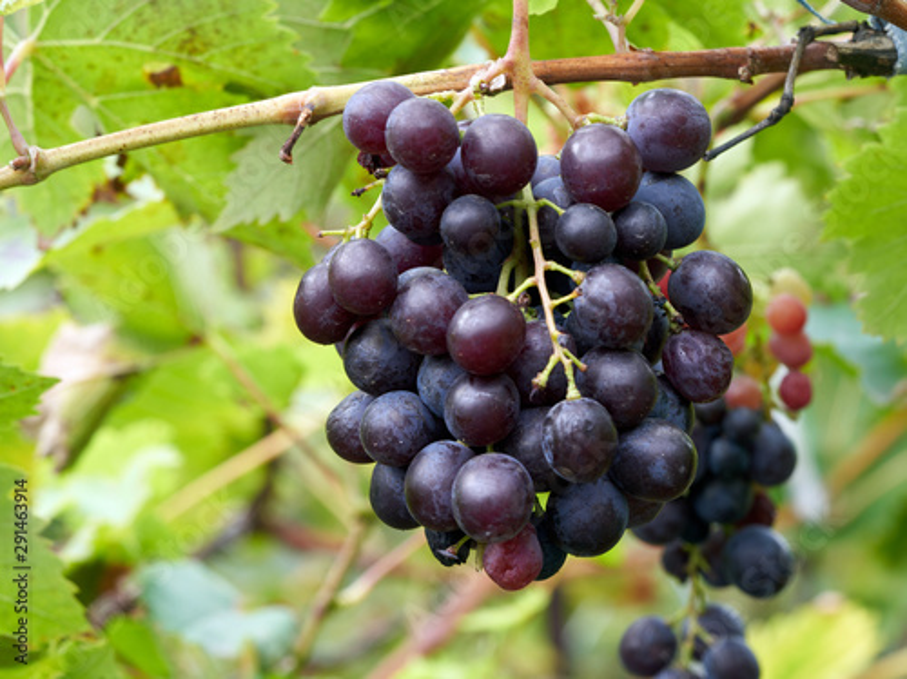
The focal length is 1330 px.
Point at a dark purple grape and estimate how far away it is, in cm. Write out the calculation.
Location: (492, 498)
Edges: (488, 541), (497, 452)
Apparent size = sqrt((497 - 488)^2 + (541 - 452)^2) = 89 px
Actual size: about 1.9 cm
Distance = focal length * actual size / apparent size = 1330 * 1.9 / 89 = 28.4 cm
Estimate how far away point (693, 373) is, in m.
0.305
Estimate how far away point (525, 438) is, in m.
0.298
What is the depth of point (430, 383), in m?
0.303
